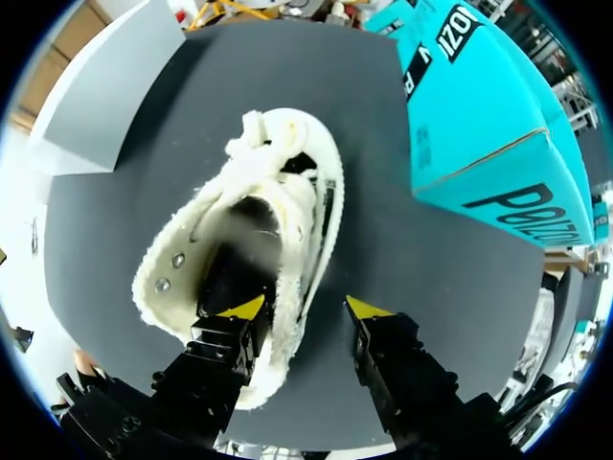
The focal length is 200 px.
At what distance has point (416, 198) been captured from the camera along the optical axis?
0.186m

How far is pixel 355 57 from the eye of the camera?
20.5cm

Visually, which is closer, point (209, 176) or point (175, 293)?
point (175, 293)

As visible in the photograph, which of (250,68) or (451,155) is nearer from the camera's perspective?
(451,155)

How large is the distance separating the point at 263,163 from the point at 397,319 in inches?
4.21

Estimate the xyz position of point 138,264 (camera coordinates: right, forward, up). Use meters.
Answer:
(-0.193, 0.172, -0.044)

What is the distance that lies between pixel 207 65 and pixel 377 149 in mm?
268

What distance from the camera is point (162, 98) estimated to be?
7.57 inches

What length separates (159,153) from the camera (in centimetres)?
18.4

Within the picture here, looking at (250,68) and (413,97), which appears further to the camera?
(250,68)

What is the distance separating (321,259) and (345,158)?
0.344 ft

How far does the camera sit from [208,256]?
0.380 feet

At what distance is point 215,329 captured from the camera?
0.074 metres

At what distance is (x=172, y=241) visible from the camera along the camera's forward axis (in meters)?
0.089

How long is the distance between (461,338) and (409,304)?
0.116m

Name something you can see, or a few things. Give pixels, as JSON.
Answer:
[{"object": "shoe", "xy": [244, 220]}]

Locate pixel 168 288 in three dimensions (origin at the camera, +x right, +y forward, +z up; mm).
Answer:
(-79, 93, -36)

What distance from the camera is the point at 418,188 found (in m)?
0.172
